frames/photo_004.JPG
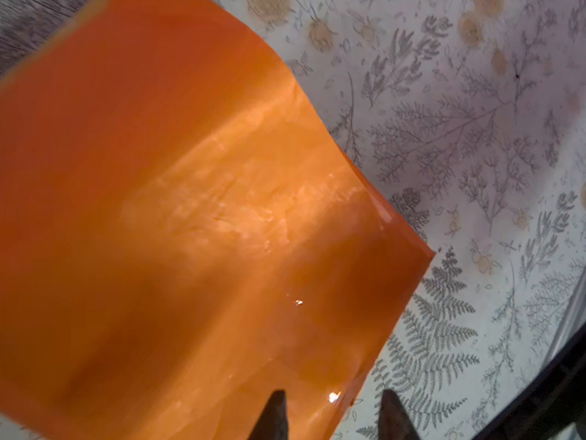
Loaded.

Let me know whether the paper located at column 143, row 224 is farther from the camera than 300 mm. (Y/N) N
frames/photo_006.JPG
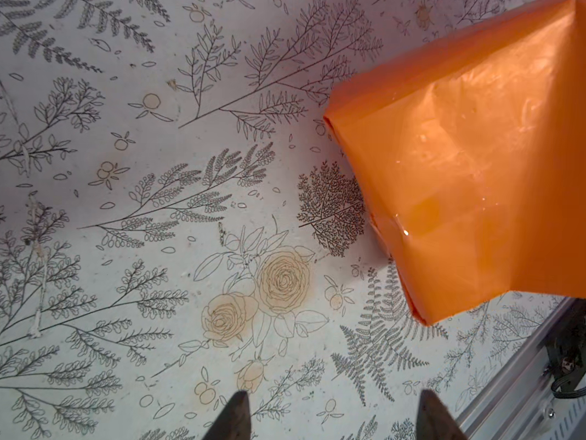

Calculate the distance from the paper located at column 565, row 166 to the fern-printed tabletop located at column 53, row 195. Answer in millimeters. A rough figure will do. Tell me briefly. ~243 mm
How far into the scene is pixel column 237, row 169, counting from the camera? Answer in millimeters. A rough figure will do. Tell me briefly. Around 233 mm.
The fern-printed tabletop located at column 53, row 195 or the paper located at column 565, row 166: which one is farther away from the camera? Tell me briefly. The fern-printed tabletop is deeper.
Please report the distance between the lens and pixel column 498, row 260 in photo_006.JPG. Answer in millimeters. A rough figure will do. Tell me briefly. 181 mm, roughly.
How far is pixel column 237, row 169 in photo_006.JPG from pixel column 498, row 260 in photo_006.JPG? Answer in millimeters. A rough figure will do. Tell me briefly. They're about 157 mm apart.
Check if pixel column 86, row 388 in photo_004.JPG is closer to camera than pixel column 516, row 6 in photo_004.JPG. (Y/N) Y
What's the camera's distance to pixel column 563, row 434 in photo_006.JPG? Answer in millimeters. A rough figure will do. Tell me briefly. Estimated at 392 mm.
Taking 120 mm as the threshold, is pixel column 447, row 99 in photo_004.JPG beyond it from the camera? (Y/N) Y
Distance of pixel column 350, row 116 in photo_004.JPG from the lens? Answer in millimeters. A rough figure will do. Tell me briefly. Its depth is about 253 mm.
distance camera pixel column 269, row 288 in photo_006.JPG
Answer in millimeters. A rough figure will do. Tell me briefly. Close to 242 mm.
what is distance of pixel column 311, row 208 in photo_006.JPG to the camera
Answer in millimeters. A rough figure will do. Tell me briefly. I'd say 255 mm.
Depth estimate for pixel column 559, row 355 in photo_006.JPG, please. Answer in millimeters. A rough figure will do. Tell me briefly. The depth is 378 mm.
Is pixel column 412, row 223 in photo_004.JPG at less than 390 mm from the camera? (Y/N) Y
